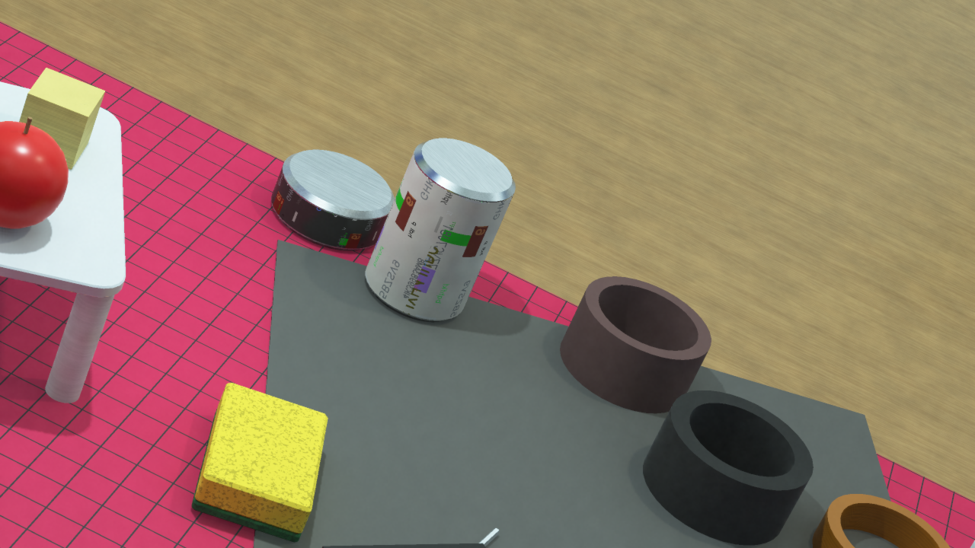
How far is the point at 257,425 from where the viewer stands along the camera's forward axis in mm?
1377

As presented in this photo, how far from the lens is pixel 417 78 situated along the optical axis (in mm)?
3395

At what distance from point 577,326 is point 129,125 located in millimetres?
362

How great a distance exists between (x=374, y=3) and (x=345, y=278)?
200.1 cm

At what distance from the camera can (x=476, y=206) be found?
5.063 feet

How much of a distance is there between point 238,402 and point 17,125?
21.4 centimetres

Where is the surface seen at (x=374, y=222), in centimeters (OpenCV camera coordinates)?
(-8.0, -3.7, 163.1)

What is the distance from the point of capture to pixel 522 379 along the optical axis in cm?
158.0

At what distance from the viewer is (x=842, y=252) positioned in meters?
3.436

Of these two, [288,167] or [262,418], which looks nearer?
[262,418]

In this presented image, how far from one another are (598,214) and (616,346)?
1676 millimetres

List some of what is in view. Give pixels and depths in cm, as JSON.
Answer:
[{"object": "can", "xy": [332, 199], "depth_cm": 162.0}]

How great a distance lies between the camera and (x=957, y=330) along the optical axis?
335.9 centimetres

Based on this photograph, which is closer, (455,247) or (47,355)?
(47,355)

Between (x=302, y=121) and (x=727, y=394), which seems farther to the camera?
(x=302, y=121)

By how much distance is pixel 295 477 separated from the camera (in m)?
1.348

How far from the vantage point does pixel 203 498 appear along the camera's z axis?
1325 mm

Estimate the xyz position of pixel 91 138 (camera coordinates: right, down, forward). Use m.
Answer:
(-0.250, -0.085, 1.452)
